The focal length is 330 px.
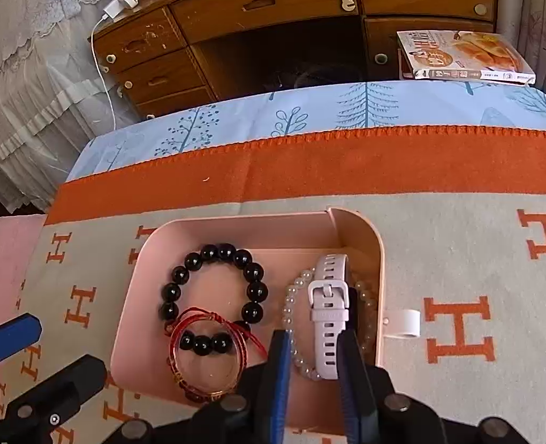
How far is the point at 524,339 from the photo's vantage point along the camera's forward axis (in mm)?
154

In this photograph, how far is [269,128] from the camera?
336 millimetres

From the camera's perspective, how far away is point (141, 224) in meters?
0.32

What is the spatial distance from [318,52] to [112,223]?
948 millimetres

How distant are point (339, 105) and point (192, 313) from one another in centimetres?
24.7

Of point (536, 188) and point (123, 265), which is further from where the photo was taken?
point (123, 265)

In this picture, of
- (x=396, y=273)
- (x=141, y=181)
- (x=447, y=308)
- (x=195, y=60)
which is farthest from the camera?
(x=195, y=60)

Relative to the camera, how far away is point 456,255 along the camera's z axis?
0.20m

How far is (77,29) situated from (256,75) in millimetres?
722

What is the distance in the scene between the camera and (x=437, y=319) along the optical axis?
0.18m

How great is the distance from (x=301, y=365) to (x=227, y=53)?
104.8 centimetres

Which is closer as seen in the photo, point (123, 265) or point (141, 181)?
point (123, 265)

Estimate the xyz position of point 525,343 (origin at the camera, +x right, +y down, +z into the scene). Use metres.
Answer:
(0.160, 0.074, 0.152)

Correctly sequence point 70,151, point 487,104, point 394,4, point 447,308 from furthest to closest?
point 70,151 → point 394,4 → point 487,104 → point 447,308

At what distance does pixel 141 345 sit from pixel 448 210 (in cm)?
25.3

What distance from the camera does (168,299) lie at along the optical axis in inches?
9.68

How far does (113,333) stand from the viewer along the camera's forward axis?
0.26m

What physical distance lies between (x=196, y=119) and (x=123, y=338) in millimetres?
283

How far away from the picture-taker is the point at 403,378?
0.563ft

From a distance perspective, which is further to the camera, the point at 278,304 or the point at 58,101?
the point at 58,101

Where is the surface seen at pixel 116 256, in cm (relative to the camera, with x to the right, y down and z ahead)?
(-16.2, 3.2, 31.0)

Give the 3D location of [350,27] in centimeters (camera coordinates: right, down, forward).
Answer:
(19.8, -55.6, 78.9)

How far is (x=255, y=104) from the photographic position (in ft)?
1.22
